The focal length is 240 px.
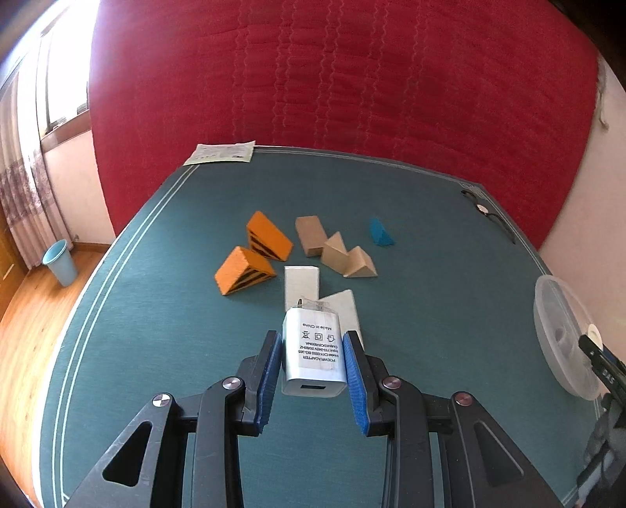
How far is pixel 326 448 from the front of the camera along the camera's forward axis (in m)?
0.140

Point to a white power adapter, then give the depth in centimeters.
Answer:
[314, 352], 10.3 centimeters

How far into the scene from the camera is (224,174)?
15.56 inches

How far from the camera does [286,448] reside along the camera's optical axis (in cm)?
13.8

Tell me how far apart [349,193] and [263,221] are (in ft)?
0.628

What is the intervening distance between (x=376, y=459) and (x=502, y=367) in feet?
0.561

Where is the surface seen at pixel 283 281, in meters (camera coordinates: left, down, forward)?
(0.031, 0.007, 0.243)

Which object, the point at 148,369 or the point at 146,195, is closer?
the point at 148,369

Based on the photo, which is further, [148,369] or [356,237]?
[356,237]

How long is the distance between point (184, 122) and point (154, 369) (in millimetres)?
587

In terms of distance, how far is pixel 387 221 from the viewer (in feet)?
1.109

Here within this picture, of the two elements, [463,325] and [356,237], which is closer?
[463,325]

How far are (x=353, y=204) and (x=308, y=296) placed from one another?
0.202m

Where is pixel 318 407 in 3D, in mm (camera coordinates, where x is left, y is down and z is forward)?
(-3, 100, 162)

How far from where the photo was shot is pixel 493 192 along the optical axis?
560 millimetres

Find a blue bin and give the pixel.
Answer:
[61,262]

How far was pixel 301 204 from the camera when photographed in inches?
13.49

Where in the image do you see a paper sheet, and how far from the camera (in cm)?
(221, 153), 44.6 cm

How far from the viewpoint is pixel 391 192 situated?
1.329ft

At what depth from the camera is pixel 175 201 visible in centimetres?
32.6

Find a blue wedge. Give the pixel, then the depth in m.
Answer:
[380, 233], 0.286 m
